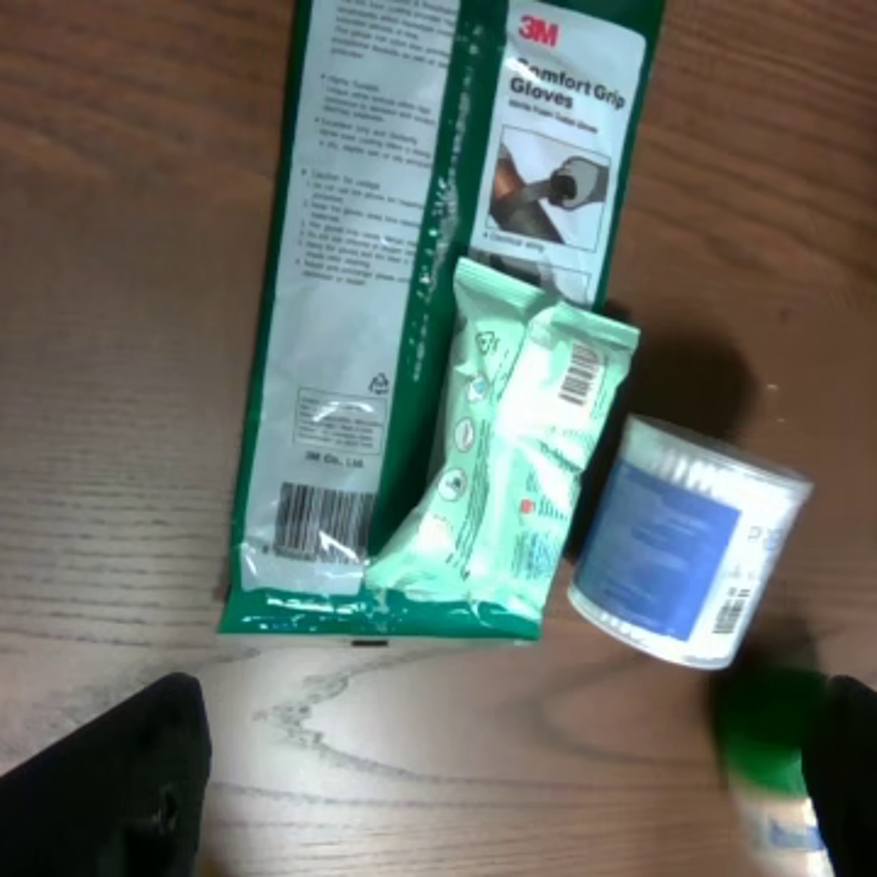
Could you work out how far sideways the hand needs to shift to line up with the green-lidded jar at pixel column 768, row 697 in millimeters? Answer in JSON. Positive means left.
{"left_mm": -139}
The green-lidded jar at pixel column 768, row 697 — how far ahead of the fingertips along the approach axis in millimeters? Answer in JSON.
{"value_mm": 237}
